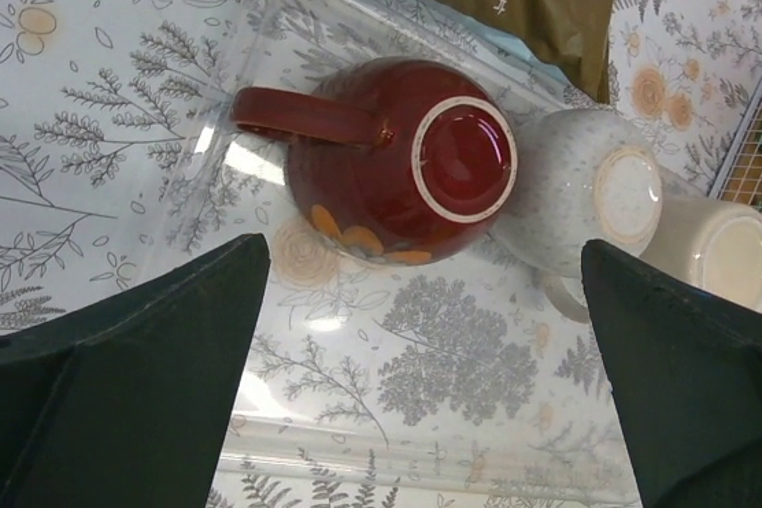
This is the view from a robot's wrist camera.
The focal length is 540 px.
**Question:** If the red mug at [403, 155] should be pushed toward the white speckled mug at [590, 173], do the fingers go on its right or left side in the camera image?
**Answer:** left

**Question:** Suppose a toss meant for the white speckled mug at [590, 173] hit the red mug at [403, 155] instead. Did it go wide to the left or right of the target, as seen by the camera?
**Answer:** left

